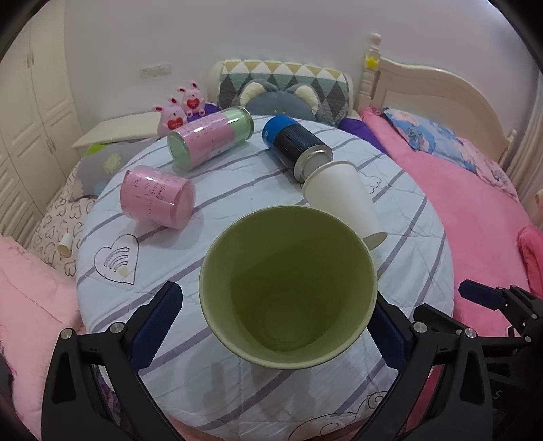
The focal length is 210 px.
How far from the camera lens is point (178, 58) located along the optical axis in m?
0.874

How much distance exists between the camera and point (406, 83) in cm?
82.6

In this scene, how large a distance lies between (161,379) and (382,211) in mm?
314

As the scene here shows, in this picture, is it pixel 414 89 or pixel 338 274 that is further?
pixel 414 89

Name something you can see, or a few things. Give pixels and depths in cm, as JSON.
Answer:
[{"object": "light green cup", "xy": [288, 288], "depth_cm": 15.5}, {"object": "short pink canister", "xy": [156, 196], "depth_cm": 18.1}]

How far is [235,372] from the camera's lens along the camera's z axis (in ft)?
0.425

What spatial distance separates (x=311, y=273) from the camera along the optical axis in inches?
5.33

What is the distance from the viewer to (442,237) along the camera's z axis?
0.758ft

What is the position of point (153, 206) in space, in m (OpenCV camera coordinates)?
(-0.110, -0.016, 0.183)

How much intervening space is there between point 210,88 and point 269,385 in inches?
45.71

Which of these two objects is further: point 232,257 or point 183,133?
point 183,133

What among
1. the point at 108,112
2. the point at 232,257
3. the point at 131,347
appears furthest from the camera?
the point at 108,112

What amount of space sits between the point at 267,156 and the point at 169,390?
0.330m

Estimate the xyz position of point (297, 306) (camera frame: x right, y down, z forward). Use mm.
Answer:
(24, 66, 156)

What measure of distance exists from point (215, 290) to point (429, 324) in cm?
14.1

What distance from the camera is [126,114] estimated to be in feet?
3.745

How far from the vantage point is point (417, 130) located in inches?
30.94

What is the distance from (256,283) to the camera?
5.44 inches
